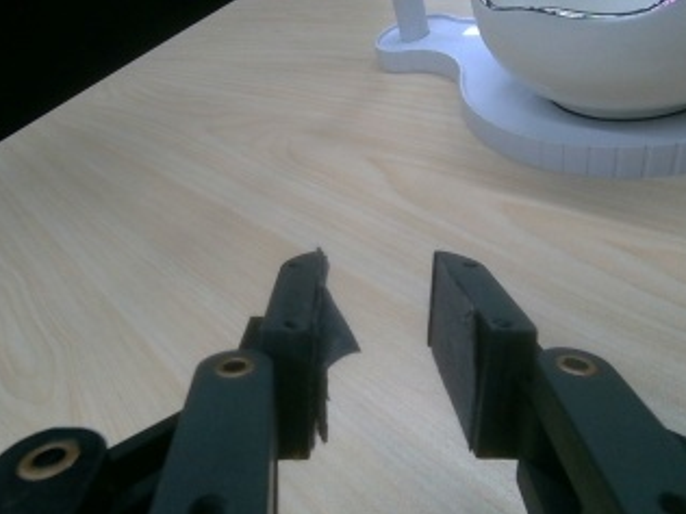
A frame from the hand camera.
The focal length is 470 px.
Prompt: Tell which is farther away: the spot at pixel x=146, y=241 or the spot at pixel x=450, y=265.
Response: The spot at pixel x=146, y=241.

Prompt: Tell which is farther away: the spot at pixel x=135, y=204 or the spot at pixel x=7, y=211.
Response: The spot at pixel x=7, y=211.

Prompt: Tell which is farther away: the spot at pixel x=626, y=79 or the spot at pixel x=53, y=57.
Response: The spot at pixel x=53, y=57.

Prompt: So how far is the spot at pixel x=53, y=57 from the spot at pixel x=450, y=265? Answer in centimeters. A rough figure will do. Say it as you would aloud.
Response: Sixty-three centimetres.

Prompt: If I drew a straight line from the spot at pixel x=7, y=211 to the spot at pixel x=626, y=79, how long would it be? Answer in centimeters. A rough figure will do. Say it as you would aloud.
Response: Forty-two centimetres.

